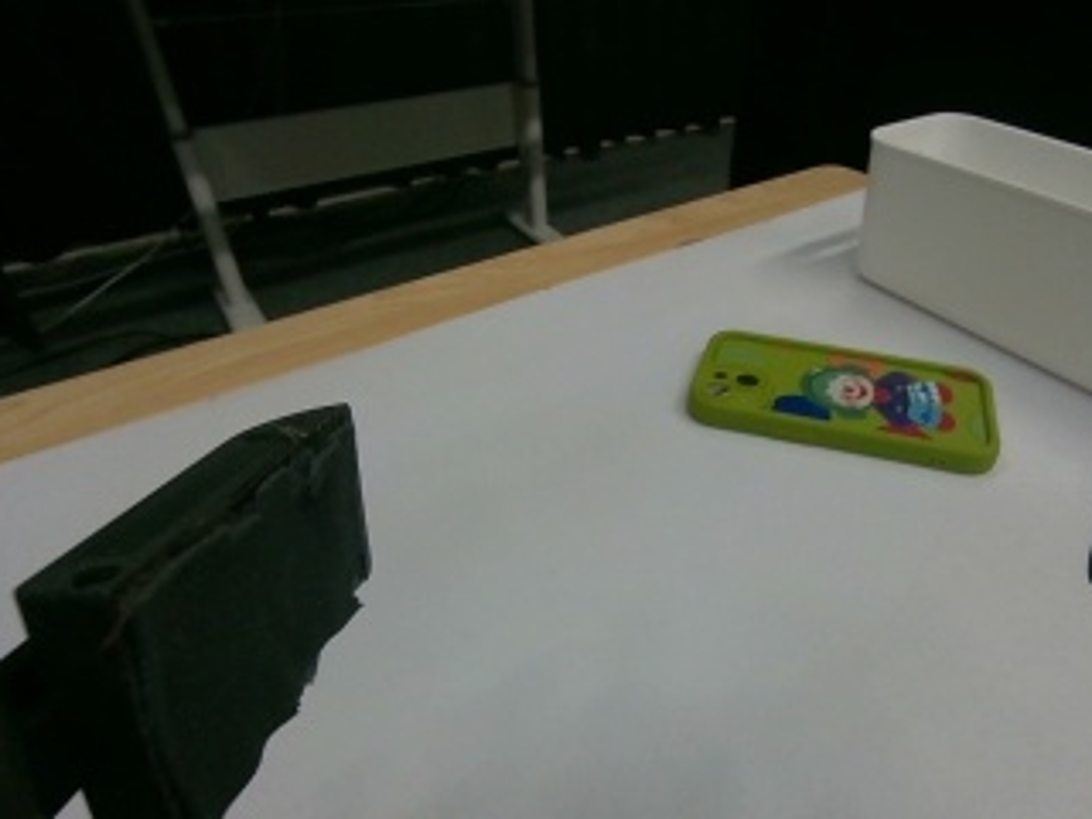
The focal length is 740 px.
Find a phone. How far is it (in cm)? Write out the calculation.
Pixel: (817, 394)
Edges: (696, 371), (998, 426)
Apparent size = √((998 - 696)² + (426 - 371)²) = 307 px
True size ≈ 15.0 cm
Distance from the camera = focal length · true size / apparent size = 740 · 15.0 / 307 = 36.2 cm
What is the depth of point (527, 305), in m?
0.458
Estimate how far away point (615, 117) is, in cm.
247.9
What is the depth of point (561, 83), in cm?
229.6
